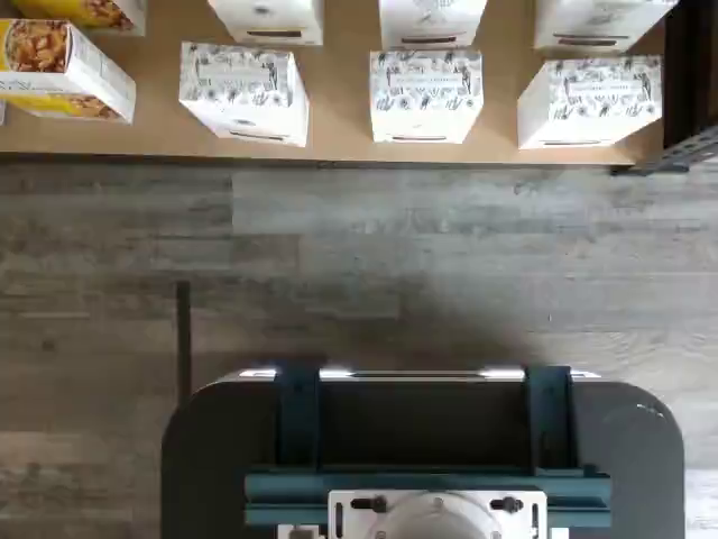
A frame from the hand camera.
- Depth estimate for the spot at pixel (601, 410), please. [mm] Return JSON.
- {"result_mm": 637}
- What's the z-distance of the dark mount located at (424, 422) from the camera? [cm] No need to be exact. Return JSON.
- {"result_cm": 64}
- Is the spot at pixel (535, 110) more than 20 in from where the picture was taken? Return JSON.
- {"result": true}
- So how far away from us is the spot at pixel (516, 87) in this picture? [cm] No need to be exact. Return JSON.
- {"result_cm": 91}
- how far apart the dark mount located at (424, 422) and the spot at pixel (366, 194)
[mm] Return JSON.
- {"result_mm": 430}
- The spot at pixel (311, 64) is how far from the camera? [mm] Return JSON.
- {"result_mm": 916}
